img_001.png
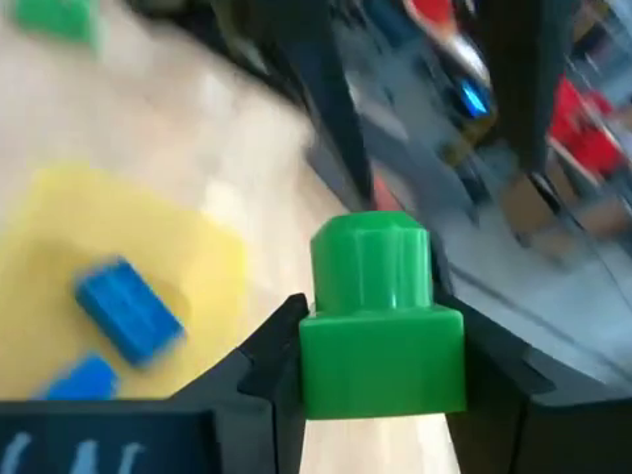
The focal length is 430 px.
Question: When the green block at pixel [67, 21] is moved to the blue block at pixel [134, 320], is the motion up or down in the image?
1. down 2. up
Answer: 1

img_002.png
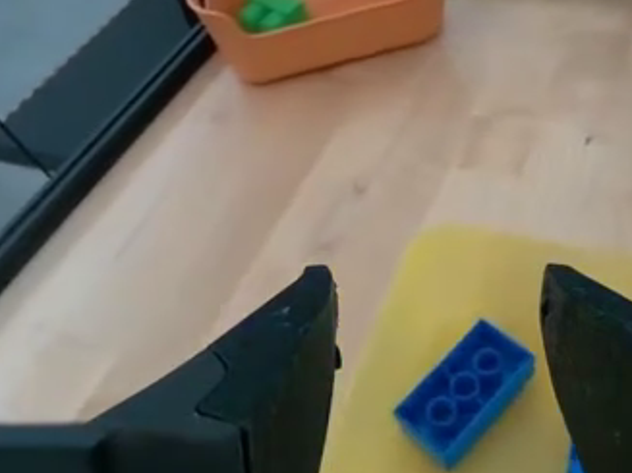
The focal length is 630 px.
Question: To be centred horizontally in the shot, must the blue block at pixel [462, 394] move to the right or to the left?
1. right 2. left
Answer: 2

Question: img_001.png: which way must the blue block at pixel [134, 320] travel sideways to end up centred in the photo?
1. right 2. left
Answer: 1

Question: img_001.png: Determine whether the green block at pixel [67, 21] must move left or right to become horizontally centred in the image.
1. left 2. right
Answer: 2

